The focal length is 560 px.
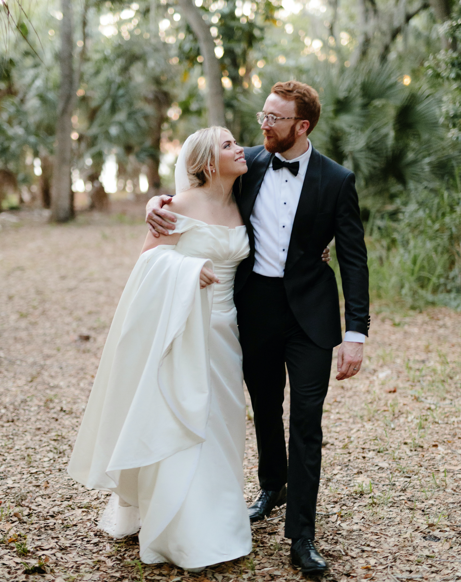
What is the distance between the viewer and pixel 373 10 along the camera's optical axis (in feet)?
37.0

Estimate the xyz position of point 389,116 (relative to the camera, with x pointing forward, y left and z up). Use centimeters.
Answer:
(789, -225, 245)

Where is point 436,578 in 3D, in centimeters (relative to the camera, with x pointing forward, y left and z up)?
(252, -93, -129)

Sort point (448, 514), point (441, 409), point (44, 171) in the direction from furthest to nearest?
point (44, 171), point (441, 409), point (448, 514)

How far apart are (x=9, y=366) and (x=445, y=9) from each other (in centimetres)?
836

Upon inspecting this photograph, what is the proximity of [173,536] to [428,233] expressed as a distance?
611 centimetres

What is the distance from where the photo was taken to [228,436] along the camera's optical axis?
2.70 metres

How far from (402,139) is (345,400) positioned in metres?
4.55

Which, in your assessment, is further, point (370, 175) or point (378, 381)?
point (370, 175)

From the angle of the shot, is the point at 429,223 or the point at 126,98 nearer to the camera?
the point at 429,223

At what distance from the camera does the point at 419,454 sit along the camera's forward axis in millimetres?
3791

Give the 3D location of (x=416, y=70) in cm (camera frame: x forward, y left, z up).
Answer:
(1084, -359, 427)

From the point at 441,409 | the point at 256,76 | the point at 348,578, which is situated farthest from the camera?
the point at 256,76

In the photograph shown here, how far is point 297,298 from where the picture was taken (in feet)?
9.01

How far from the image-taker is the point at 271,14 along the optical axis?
977 centimetres

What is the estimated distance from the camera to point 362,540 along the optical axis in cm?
285

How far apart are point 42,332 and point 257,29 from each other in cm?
705

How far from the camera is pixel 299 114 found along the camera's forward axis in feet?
9.12

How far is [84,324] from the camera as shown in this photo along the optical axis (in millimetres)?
7242

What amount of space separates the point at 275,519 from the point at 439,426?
1769 millimetres

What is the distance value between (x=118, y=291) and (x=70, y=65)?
311 inches

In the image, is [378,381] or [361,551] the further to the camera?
[378,381]

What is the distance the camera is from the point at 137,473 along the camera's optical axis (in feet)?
8.85
